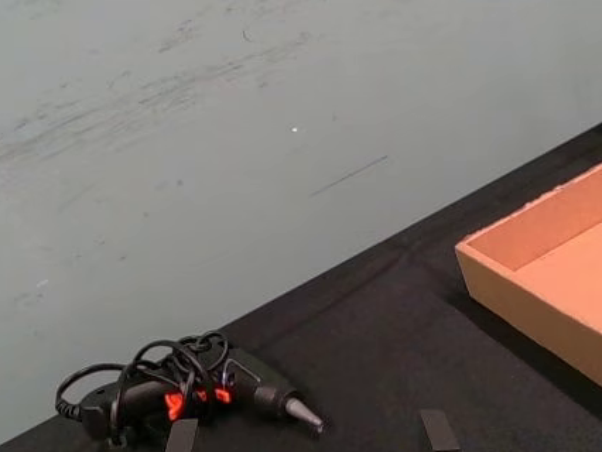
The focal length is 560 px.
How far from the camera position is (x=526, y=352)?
303 millimetres

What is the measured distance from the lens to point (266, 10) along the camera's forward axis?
62.9 cm

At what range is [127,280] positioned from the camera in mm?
670

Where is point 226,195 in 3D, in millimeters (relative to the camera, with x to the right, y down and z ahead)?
(-91, -37, 679)

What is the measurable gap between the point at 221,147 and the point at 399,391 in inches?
16.63

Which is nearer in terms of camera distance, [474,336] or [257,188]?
[474,336]

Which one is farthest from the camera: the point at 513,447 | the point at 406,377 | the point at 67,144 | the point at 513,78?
the point at 513,78

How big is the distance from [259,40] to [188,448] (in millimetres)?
551

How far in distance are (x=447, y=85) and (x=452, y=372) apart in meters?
0.512

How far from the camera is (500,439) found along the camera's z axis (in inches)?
10.28

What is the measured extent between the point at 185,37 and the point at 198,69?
1.48 inches

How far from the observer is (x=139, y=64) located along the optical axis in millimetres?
603

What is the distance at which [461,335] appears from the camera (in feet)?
1.088

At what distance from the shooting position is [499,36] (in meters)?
0.735

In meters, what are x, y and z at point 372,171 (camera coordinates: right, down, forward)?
(0.093, -0.072, 0.736)

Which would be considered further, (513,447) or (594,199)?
(594,199)

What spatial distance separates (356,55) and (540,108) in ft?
0.979

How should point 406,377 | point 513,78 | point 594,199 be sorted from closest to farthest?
point 406,377 < point 594,199 < point 513,78

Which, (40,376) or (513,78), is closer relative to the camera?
(40,376)

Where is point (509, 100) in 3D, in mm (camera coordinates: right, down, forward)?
(288, -174, 773)

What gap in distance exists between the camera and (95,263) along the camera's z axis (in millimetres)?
651

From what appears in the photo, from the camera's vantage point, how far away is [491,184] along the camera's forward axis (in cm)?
47.1

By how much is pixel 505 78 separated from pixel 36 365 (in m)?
0.709
